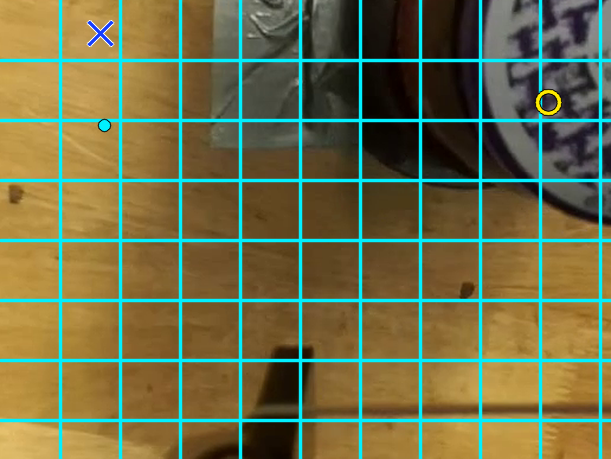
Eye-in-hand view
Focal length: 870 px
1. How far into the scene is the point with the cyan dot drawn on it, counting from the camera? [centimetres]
about 28.5 centimeters
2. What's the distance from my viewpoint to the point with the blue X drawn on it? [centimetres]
about 27.8 centimeters
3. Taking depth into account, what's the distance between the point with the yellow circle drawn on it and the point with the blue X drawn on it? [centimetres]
about 16.9 centimeters
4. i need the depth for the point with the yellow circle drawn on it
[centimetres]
about 15.2 centimeters
